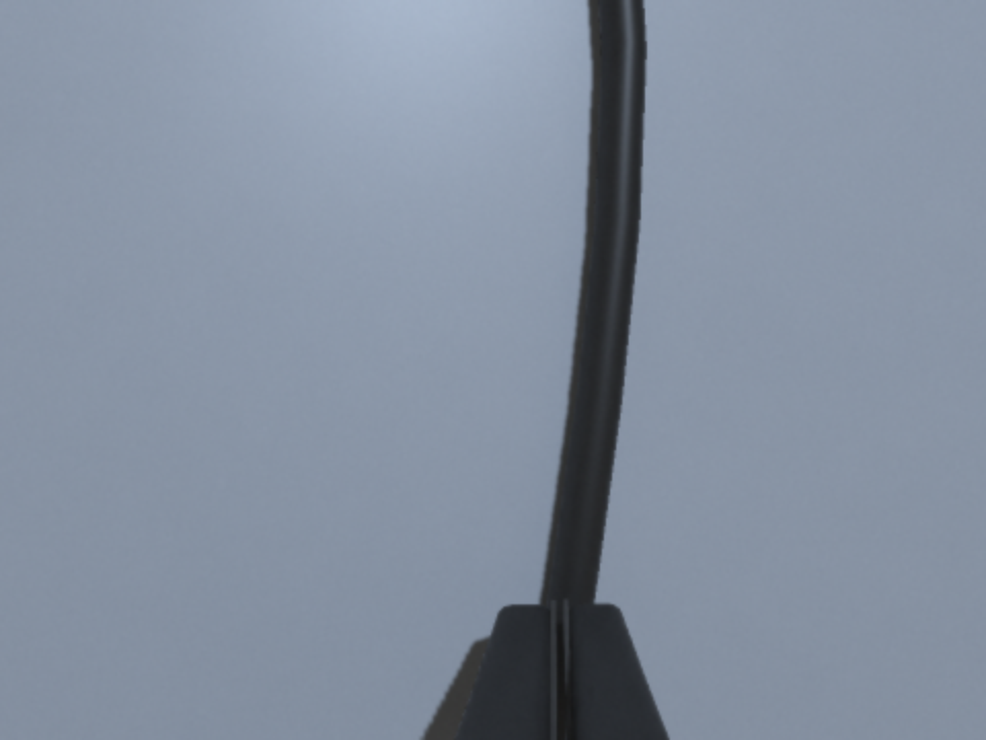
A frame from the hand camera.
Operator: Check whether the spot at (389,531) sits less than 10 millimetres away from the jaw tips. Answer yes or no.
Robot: no
